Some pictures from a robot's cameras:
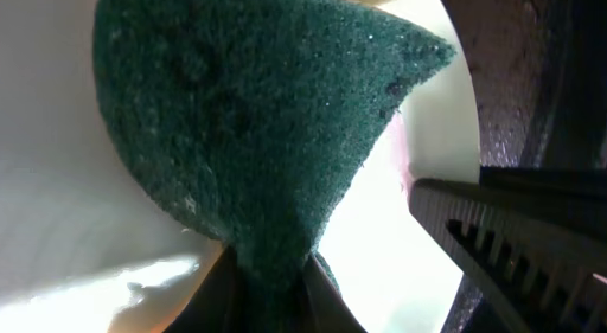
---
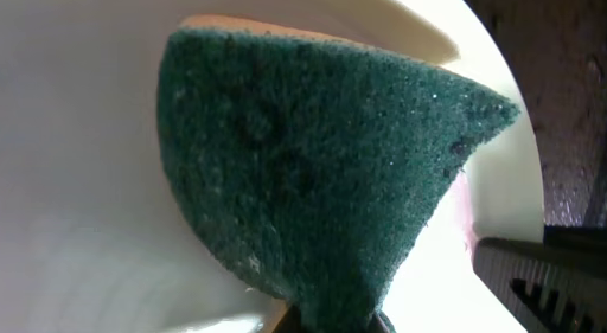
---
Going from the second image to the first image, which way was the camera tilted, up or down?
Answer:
Down.
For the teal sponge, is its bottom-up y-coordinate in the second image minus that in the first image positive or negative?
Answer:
Negative.
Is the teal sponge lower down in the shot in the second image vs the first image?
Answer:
Yes.
